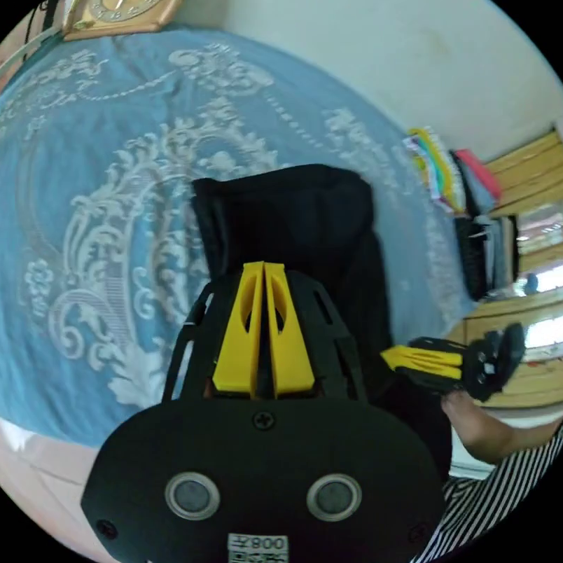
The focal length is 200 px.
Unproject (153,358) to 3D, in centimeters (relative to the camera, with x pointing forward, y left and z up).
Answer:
(14.6, 11.3, -7.1)

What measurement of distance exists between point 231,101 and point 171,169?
0.622 ft

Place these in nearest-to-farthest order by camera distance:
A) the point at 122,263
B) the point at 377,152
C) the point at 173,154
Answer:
the point at 122,263
the point at 173,154
the point at 377,152

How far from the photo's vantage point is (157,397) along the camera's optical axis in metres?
0.140

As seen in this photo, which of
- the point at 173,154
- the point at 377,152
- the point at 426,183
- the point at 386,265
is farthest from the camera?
the point at 426,183

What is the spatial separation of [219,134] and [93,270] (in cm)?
23.3

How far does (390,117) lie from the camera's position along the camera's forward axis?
0.645 metres

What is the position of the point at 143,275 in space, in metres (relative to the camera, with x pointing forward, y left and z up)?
(0.152, 0.126, 0.004)

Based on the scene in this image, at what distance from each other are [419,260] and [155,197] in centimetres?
56.0

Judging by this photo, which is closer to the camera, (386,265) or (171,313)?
(171,313)

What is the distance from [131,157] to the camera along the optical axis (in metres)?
0.154

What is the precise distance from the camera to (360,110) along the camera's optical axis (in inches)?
19.02

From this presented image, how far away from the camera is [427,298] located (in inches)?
16.89

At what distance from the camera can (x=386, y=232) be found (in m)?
0.370

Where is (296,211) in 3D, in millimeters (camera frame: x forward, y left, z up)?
(229, -19, 85)

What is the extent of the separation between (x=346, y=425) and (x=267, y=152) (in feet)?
1.027

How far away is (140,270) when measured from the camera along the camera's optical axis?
0.151 metres

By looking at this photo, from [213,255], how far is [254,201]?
78 millimetres

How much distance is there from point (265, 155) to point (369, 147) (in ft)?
1.222

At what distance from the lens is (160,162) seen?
171 millimetres

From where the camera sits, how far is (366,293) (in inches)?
11.24

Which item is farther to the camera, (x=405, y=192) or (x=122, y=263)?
(x=405, y=192)

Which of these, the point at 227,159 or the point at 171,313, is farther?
the point at 227,159
